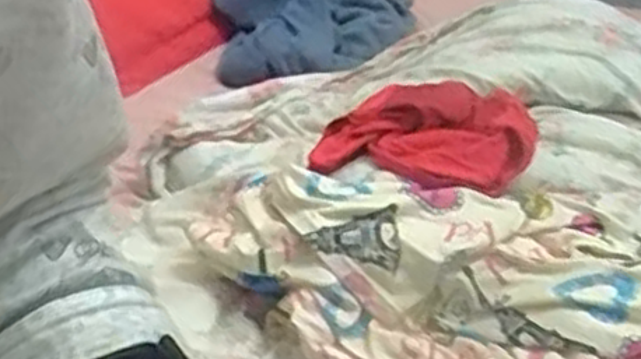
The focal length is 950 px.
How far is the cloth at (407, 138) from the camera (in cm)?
74.1
